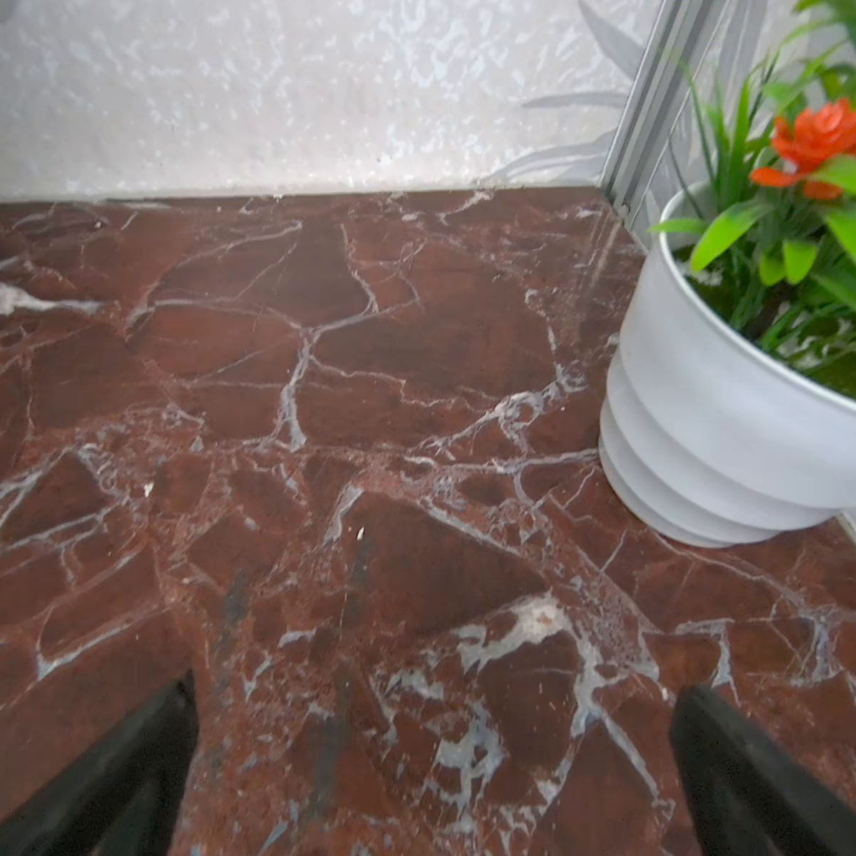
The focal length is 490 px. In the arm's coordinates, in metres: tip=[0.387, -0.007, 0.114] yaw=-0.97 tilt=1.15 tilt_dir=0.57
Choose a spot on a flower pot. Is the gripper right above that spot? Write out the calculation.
Flower pot: at (726, 420)
Where the gripper would land: (401, 773)
Error right in the image ≈ 0.104 m
Error up in the image ≈ 0.083 m
Image right, in the arm's axes = (cos(yaw), sin(yaw)) = (cos(-0.97), sin(-0.97)) = (0.565, -0.825)
Image up, in the arm's axes = (-sin(yaw), cos(yaw)) = (0.825, 0.565)
Move = error right * image right + error up * image up = 0.104 * (0.565, -0.825) + 0.083 * (0.825, 0.565) = (0.127, -0.039) m
Goal = tip + move = (0.387, -0.007) + (0.127, -0.039) = (0.514, -0.046) m
Length of the move = sqrt(0.127^2 + (-0.039)^2) = 0.133 m
Lined up (within 0.02 m)? 0.133 >= 0.02, so no
